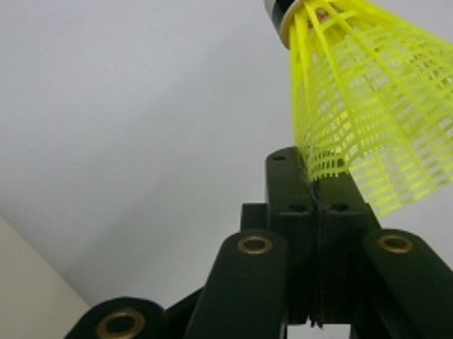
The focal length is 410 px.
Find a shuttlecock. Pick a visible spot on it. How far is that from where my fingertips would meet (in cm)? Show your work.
Where the fingertips would meet: pixel (290, 180), depth ≈ 10.8 cm
Shuttlecock: pixel (398, 133), depth ≈ 9.5 cm
Ahead = object depth - fingertip depth = 9.5 - 10.8 = -1.3 cm
Right of the fingertips ≈ 2.5 cm
Down from the fingertips ≈ -1.1 cm
Distance = sqrt(ahead^2 + right^2 + down^2) = sqrt((-1.3)^2 + 2.5^2 + (-1.1)^2) = 3.0 cm
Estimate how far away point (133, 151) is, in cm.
24.0
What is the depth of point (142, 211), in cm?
23.3
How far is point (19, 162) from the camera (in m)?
0.231
